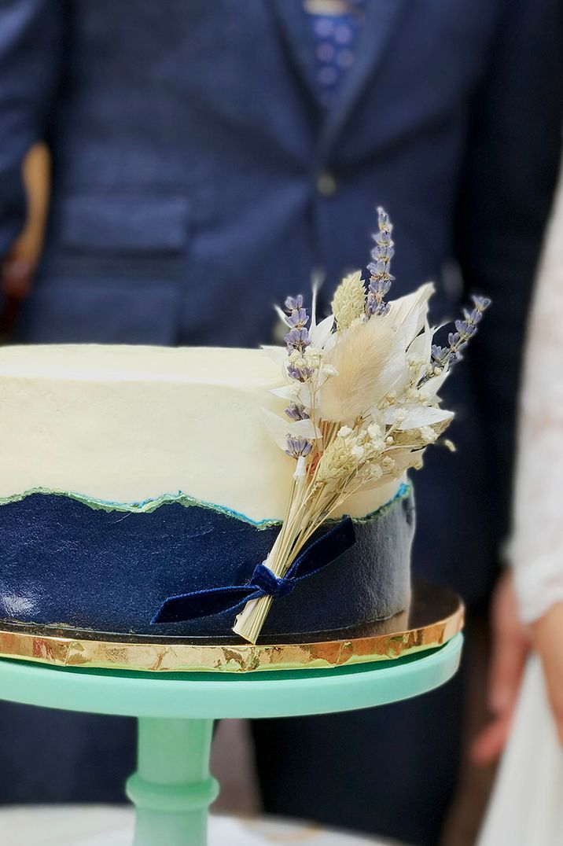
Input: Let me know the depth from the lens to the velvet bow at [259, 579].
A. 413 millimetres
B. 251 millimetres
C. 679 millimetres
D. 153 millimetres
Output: C
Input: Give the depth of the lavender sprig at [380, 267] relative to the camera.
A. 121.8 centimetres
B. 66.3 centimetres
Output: B
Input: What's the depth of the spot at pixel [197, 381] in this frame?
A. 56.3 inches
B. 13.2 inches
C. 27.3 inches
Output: C
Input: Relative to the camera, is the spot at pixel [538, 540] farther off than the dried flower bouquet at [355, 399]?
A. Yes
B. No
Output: A
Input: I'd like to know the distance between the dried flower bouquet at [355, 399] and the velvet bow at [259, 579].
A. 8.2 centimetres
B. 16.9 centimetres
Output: A
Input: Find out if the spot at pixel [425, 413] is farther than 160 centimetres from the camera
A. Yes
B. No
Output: B
